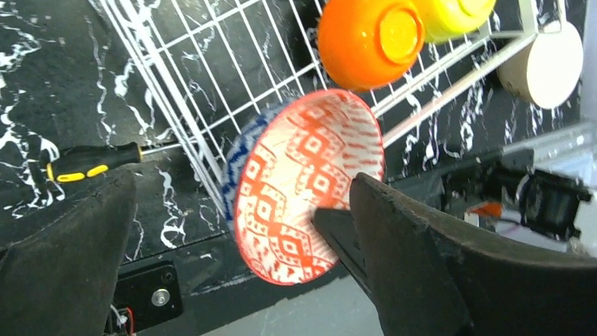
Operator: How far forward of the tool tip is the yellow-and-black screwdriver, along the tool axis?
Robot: The yellow-and-black screwdriver is 4.5 in ahead.
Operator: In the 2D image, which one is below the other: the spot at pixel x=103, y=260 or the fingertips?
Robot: In the 2D image, the spot at pixel x=103, y=260 is below the fingertips.
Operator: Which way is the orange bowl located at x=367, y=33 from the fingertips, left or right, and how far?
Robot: 4.5 in right, roughly.
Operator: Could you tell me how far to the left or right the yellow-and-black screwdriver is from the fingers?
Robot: Around 5.6 in left.
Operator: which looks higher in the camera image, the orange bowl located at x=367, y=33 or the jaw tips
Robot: The orange bowl located at x=367, y=33 is higher in the camera image.
